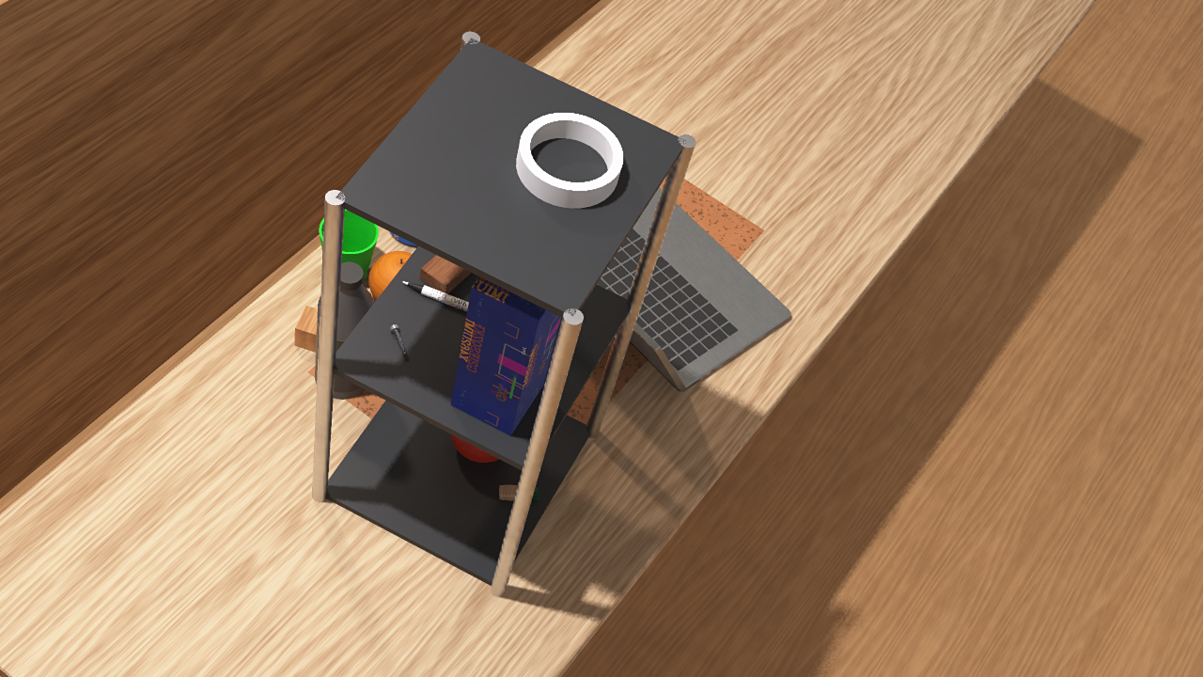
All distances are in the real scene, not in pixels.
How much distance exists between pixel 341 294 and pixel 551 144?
0.389 m

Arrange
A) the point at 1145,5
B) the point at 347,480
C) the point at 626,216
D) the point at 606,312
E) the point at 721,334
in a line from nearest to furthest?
the point at 626,216 < the point at 606,312 < the point at 347,480 < the point at 721,334 < the point at 1145,5

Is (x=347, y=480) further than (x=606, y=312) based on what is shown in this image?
Yes

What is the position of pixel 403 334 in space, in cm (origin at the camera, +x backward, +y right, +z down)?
(-151.0, -20.4, -0.4)

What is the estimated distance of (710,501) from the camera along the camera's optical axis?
249.4cm

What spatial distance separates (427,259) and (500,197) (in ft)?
0.951

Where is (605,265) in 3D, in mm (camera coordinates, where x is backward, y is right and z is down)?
(-1279, 4, -63)

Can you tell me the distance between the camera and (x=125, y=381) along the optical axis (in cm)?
238.5

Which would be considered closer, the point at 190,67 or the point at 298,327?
the point at 298,327

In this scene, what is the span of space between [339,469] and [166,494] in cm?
19.3

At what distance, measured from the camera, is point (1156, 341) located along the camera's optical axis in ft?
9.507

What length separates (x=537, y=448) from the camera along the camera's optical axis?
4.570ft

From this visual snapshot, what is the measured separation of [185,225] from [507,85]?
103.6 cm

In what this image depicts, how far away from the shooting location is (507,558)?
1.572 metres

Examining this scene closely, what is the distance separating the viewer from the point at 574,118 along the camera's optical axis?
134.3 centimetres

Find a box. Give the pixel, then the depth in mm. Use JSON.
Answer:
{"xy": [502, 355], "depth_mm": 1369}

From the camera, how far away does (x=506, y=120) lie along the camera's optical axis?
135.9cm

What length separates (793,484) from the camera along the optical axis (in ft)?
8.351
